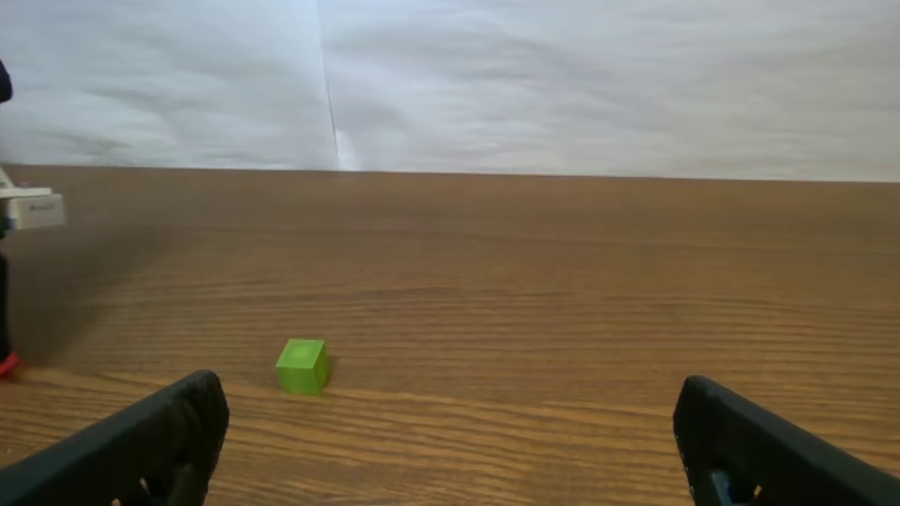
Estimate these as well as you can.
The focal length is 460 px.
As far as I can tell, the green cube at pixel (304, 364) is 0.306m from the camera.
In the left-right direction, the green cube at pixel (304, 364) is displaced from the claw by 0.099m left.
